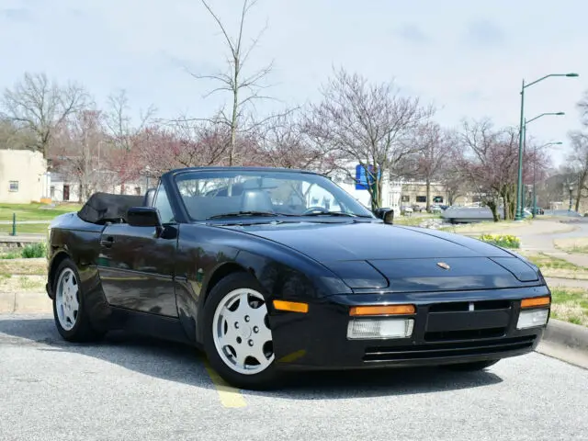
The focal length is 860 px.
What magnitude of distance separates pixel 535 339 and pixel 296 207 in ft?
6.18

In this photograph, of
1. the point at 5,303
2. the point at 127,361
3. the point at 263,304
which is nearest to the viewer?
the point at 263,304

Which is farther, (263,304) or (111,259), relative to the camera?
(111,259)

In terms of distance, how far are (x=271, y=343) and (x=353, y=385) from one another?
62 cm

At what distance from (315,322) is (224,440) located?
958mm

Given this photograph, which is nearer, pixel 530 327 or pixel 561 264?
pixel 530 327

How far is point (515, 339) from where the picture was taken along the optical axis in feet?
16.1

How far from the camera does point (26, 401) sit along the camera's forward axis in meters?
4.59

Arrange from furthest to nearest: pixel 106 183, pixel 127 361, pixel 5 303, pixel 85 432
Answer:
pixel 106 183 > pixel 5 303 > pixel 127 361 > pixel 85 432

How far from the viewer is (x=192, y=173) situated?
6270mm

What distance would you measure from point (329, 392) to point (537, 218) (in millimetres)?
57639

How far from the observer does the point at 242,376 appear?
16.0 ft

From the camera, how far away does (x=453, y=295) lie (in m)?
4.59

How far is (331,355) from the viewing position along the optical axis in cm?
453

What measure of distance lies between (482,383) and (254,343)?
4.77ft

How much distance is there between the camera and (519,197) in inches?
1516

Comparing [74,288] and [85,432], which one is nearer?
[85,432]

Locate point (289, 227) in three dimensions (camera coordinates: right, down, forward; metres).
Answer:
(-0.03, 0.04, 5.47)

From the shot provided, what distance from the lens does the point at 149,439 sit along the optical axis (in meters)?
3.79

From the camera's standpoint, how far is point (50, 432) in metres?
3.93

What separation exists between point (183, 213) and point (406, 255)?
5.59 feet

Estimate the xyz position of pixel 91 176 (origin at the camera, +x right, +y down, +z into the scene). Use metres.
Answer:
(-15.76, -3.39, 66.56)

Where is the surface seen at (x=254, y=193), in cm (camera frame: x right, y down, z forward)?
(-28, -19, 603)
